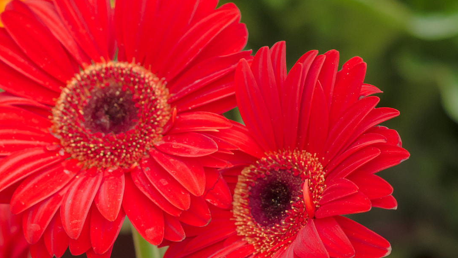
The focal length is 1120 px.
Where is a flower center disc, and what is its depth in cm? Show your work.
Position in the image: (111, 114)
Endpoints: (59, 138), (166, 88)
Apparent span = √((166 - 59)² + (138 - 88)²) = 118 px
Actual span ≈ 3.4 cm
Distance = focal length × actual span / apparent span = 1120 × 3.4 / 118 = 32.3 cm
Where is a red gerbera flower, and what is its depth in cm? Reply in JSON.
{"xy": [289, 199], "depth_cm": 31.0}
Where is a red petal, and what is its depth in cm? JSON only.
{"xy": [137, 8], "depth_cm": 32.2}
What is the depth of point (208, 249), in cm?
31.3
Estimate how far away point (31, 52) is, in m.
0.33
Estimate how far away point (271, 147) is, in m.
0.31
